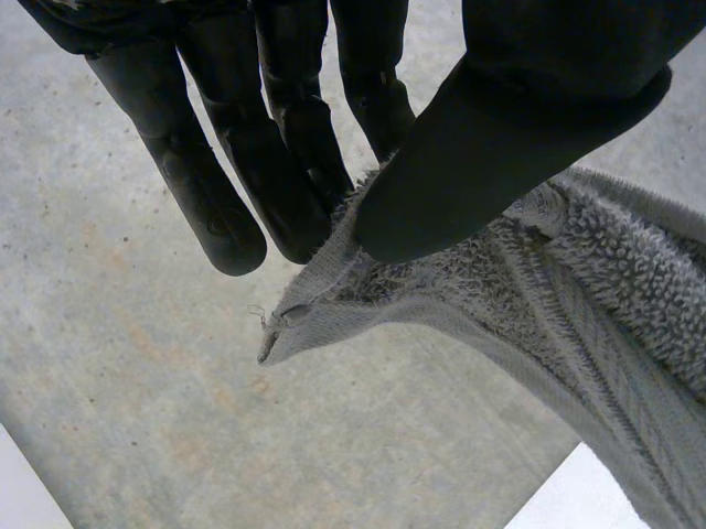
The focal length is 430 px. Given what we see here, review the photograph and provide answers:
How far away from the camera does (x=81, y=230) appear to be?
2.341 feet

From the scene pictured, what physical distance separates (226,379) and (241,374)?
0.077ft

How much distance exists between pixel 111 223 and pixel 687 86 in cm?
115.5

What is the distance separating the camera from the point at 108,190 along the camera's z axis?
73.4cm

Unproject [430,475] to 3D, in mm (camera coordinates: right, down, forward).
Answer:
(120, 324, 673)

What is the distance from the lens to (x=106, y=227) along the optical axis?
719 millimetres

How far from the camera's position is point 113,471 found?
635mm

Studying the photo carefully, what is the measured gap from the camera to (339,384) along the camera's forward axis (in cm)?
69.3

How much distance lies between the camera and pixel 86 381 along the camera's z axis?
660mm

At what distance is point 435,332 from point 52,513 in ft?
2.013

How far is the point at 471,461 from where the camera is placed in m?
0.683

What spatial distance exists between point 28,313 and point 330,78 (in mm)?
655

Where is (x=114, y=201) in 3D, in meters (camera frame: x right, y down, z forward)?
(-0.407, -0.114, 0.731)

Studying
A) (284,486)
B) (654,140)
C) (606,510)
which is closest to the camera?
(606,510)

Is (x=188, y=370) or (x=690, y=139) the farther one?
(x=690, y=139)

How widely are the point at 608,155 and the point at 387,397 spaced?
63.2 centimetres

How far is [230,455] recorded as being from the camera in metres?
0.654

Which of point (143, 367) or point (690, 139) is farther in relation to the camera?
point (690, 139)

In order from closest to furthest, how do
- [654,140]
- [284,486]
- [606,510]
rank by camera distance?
[606,510] < [284,486] < [654,140]

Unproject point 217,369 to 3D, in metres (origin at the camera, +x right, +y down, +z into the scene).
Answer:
(-0.215, 0.161, 0.682)

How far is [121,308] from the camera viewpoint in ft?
2.267

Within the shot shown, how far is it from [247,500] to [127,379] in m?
0.261

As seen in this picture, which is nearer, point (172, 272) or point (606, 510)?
point (606, 510)
